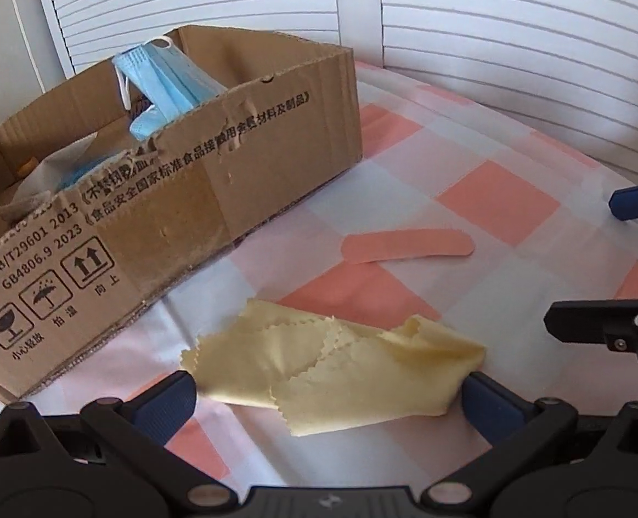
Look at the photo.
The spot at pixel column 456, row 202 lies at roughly 22.4 cm from the camera.
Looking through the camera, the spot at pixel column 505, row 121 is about 28.2 cm away.
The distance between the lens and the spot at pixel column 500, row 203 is 21.9 cm.
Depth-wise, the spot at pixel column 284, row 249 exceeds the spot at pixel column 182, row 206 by 3.5 cm.
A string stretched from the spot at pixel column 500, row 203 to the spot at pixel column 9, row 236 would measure 24.5 cm.
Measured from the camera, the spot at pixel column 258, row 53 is 27.0 cm away.
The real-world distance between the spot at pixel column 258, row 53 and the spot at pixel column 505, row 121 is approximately 19.3 cm.
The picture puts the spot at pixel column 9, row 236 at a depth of 12.6 cm.
